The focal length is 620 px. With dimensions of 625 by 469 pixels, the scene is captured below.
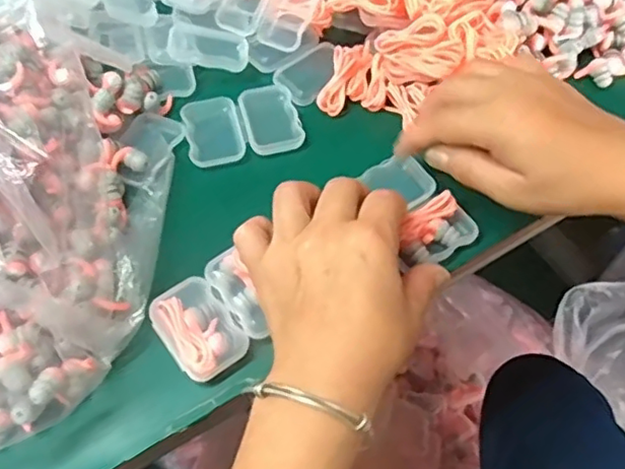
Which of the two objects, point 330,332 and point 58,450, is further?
point 58,450

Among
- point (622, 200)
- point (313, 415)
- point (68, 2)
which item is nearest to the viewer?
point (313, 415)

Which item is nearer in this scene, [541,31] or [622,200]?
[622,200]

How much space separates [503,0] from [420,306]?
0.808 ft

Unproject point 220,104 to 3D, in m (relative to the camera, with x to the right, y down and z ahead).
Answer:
(-0.063, -0.089, 0.425)

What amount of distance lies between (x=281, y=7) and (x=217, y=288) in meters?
0.217

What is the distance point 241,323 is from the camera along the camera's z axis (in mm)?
335

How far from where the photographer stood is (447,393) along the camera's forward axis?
79.2 centimetres

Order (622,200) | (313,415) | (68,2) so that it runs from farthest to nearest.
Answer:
(68,2) > (622,200) > (313,415)

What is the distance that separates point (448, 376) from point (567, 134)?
55.3 centimetres

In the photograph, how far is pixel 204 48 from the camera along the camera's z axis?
45.0cm

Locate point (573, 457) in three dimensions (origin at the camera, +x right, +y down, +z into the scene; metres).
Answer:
(0.208, 0.177, 0.494)

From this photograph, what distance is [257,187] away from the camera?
41.4 centimetres

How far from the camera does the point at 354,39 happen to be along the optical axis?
476 mm

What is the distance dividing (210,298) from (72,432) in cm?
9.7

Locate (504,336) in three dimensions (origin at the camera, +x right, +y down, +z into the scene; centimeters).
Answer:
(27.0, 14.3, 87.2)

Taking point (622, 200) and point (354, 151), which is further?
point (354, 151)

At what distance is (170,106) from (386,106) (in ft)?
0.487

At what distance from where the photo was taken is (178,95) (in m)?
0.434

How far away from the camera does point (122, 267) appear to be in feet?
1.146

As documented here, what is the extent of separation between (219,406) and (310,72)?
0.795 feet

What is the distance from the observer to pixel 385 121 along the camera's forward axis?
1.397 feet

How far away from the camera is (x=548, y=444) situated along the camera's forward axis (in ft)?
1.693
